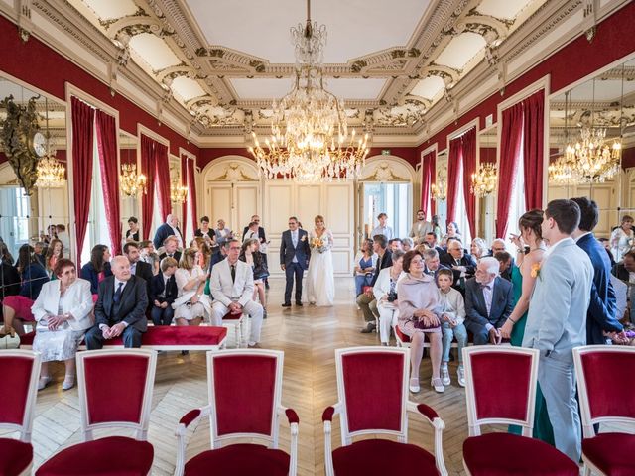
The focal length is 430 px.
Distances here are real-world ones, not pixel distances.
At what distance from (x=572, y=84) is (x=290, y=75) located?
14.5ft

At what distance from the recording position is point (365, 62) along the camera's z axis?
6.89 m

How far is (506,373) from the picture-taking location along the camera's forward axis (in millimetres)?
2295

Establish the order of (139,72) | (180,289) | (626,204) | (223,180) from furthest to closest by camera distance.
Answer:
(223,180), (139,72), (180,289), (626,204)

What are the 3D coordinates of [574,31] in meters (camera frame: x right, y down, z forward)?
(2.58, -2.08, 4.33)

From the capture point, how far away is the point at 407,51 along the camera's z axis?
6.37m

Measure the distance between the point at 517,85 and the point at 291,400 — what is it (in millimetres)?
4858

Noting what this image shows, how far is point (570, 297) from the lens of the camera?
2.22m

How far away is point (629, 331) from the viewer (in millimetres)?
3271

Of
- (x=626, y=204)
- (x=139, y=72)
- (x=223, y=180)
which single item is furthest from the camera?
(x=223, y=180)

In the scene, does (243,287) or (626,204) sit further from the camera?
(243,287)

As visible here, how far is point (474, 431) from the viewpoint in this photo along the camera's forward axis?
2238 millimetres

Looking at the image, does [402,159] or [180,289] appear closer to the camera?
[180,289]

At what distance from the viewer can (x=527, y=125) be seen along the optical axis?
212 inches

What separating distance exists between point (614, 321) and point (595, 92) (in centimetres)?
249

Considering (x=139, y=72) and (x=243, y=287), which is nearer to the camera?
(x=243, y=287)

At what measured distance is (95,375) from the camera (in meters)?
2.30

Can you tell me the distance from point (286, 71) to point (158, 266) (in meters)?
3.95

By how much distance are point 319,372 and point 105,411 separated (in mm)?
2485

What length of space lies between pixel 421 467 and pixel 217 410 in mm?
1038

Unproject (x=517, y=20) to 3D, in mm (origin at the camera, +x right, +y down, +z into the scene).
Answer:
(2436, -2654, 5254)

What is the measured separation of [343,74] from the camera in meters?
7.36

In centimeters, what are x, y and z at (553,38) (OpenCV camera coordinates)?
(259, -220, 475)
